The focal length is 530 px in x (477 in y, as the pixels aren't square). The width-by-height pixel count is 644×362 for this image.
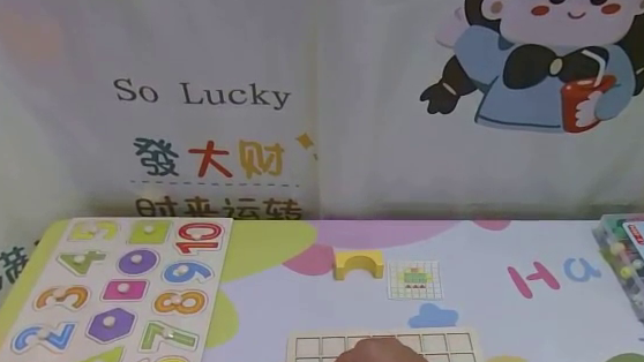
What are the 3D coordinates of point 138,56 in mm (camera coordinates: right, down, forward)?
(-212, -158, 680)

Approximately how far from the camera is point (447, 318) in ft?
2.019

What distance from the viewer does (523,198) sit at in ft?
2.611

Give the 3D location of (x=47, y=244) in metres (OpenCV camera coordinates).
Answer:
(-0.363, 0.097, 0.744)

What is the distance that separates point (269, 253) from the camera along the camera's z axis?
0.717 meters

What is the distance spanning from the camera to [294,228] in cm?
77.5

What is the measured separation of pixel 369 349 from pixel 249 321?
0.184m

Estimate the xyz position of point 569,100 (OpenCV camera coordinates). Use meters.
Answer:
(0.309, -0.111, 0.662)

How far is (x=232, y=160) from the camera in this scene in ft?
2.526

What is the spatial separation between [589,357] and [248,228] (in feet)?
1.564

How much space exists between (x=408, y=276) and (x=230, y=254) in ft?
0.780

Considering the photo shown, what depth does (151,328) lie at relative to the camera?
0.615 m

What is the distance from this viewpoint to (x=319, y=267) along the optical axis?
2.265 feet

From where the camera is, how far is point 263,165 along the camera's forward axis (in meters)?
0.774

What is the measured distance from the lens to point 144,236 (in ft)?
2.432
